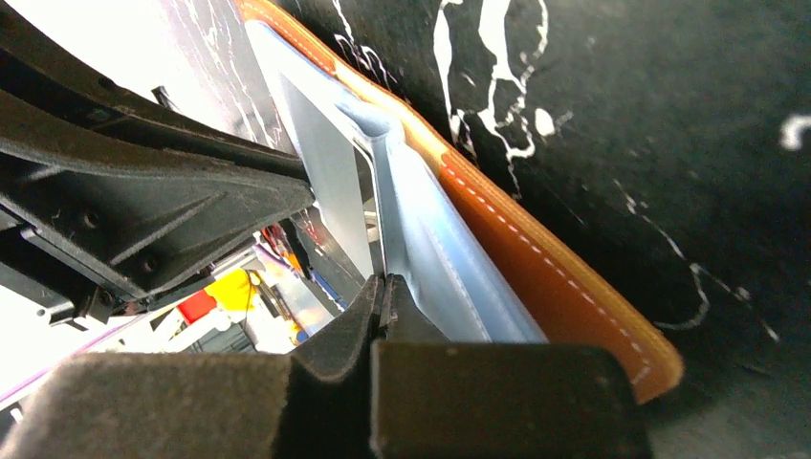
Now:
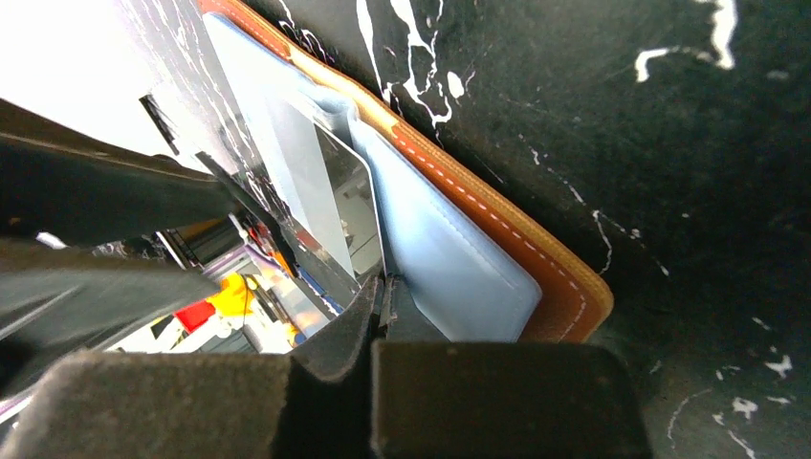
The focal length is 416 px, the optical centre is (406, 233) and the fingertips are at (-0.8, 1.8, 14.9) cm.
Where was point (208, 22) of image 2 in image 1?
[249, 28]
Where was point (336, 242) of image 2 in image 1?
[358, 250]
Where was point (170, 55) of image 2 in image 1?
[195, 53]
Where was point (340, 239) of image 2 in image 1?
[364, 247]
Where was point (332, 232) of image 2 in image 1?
[355, 240]
